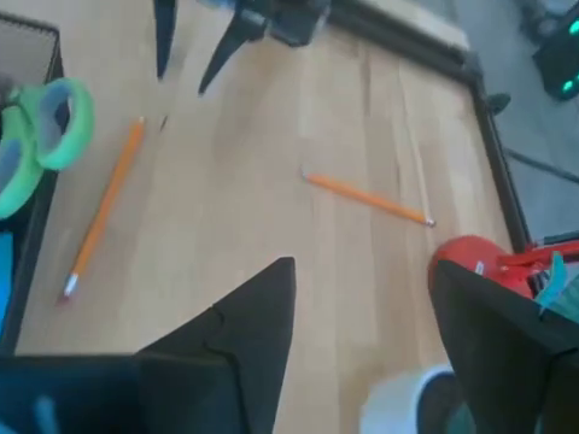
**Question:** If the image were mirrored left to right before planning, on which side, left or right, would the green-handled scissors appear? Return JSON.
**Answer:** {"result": "right"}

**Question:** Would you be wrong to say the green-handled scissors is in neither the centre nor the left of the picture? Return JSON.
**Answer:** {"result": "yes"}

